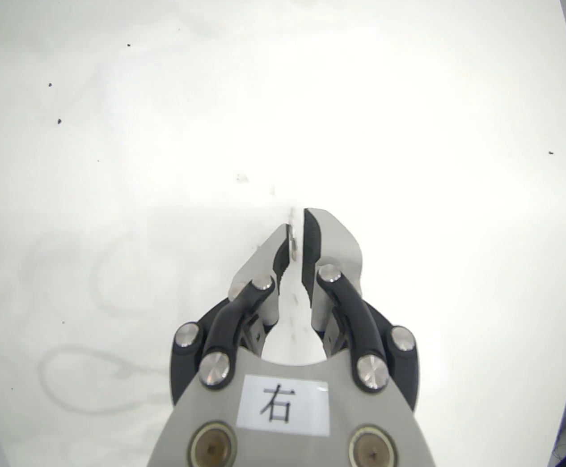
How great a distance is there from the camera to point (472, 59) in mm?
157

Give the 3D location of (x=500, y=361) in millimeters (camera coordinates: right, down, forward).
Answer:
(194, 115, 178)

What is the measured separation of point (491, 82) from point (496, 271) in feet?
0.524

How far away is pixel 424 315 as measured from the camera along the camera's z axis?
0.165 meters

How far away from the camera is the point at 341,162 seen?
0.491ft

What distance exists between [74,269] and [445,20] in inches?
13.44

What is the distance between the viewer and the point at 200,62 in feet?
0.443

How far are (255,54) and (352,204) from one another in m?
0.125

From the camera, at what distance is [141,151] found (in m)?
0.135

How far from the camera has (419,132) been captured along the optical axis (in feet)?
0.508

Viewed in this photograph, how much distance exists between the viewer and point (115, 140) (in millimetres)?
133

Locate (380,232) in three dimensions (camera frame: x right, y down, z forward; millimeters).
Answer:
(71, -1, 156)

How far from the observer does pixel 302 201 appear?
14.8 cm

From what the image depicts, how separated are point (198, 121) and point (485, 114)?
227 millimetres

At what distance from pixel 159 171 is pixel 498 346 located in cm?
30.7

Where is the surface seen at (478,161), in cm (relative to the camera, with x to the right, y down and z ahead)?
(15.9, -5.8, 16.2)

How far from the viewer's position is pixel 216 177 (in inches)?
5.56
